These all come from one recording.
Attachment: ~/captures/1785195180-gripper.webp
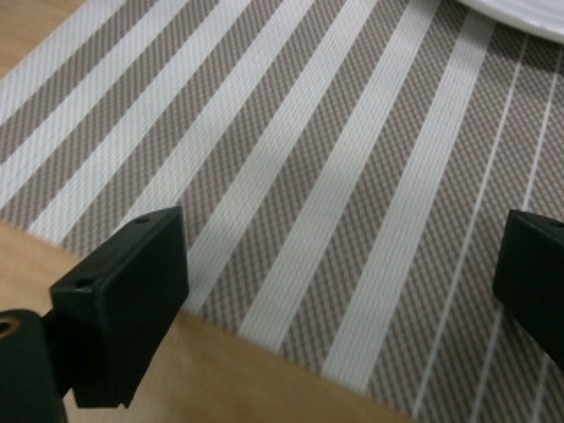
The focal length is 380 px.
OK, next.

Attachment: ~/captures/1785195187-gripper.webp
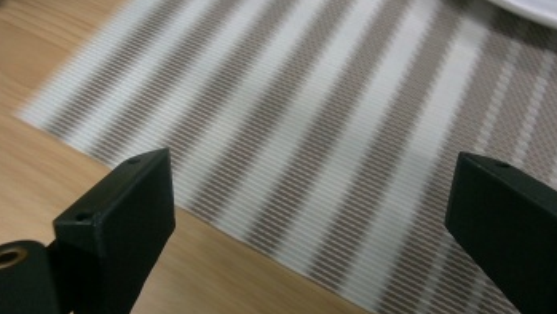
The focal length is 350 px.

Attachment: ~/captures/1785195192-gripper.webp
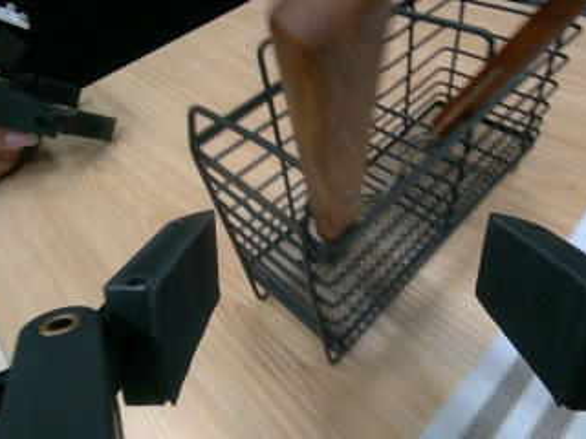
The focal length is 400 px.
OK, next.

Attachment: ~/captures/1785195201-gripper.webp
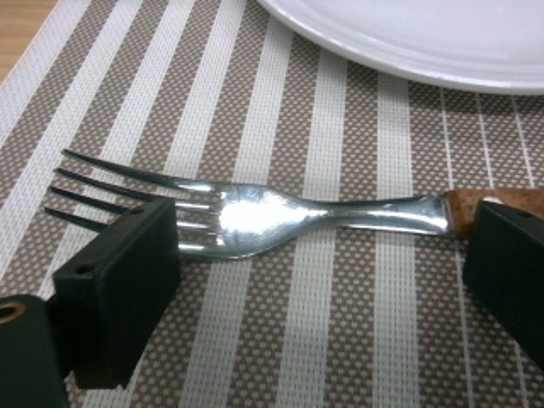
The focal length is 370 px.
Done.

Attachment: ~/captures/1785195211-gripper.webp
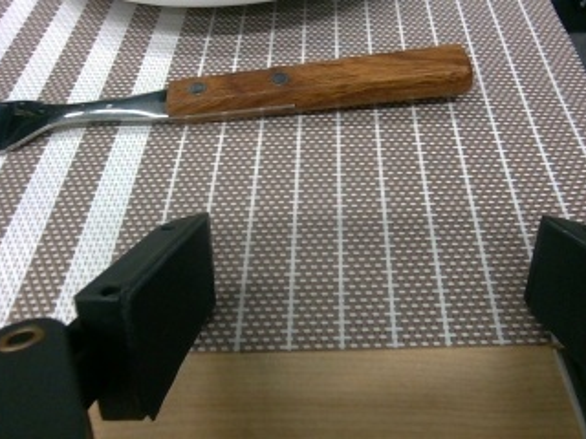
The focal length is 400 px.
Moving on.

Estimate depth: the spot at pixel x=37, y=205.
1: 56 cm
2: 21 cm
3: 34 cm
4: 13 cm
4

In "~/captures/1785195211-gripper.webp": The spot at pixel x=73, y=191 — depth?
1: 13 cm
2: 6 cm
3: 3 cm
1

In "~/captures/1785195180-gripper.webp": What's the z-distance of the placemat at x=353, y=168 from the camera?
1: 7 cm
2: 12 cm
2

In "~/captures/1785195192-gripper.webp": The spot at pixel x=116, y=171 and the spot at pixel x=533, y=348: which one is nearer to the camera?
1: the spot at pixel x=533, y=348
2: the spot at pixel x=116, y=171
1

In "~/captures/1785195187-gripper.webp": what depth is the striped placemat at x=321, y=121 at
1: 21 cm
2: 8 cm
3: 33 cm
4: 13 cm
4

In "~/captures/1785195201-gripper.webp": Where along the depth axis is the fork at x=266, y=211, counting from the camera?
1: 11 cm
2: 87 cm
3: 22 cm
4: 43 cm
1

